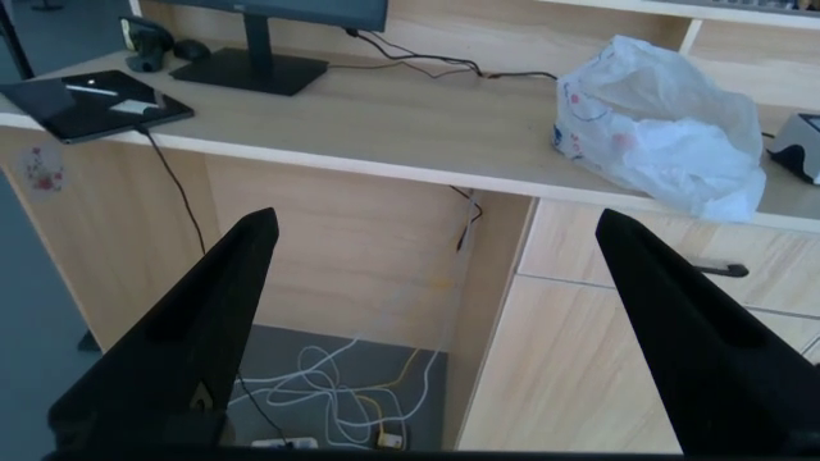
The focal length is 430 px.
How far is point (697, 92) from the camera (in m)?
0.606
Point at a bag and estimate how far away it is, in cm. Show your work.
Position in the image: (660, 122)
Endpoints: (557, 80), (760, 167)
Span in the image = sqrt((760 - 557)^2 + (167 - 80)^2) = 221 px
Actual span ≈ 24.1 cm
Distance from the camera = focal length * actual span / span in the image = 430 * 24.1 / 221 = 46.9 cm
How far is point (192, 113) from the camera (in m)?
0.556
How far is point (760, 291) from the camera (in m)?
0.569
